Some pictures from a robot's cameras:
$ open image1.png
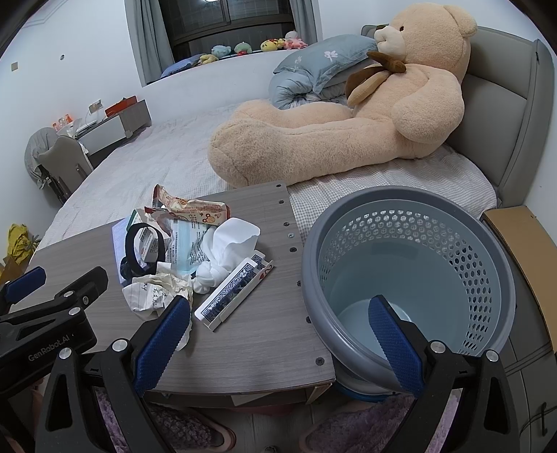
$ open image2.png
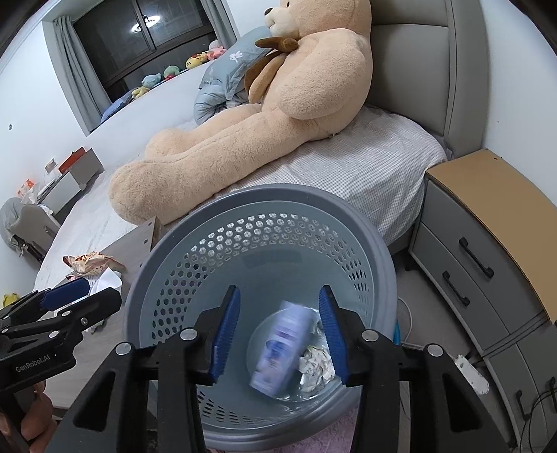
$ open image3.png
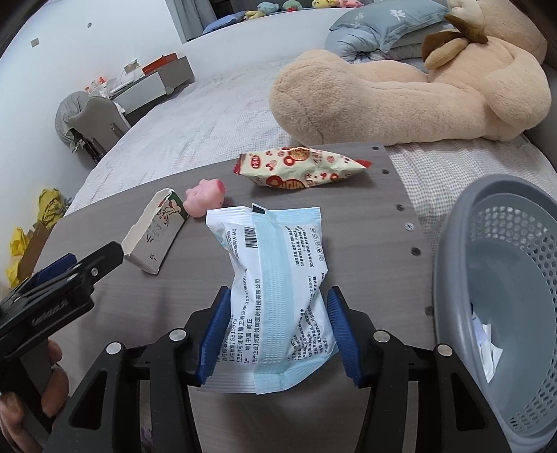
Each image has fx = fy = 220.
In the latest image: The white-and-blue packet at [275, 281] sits 10cm from the camera.
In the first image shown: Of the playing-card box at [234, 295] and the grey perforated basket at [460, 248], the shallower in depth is the playing-card box.
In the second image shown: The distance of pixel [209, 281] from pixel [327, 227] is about 18cm.
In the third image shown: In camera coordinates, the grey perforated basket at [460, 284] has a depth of 10cm.
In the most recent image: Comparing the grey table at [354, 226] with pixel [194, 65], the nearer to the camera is the grey table at [354, 226].
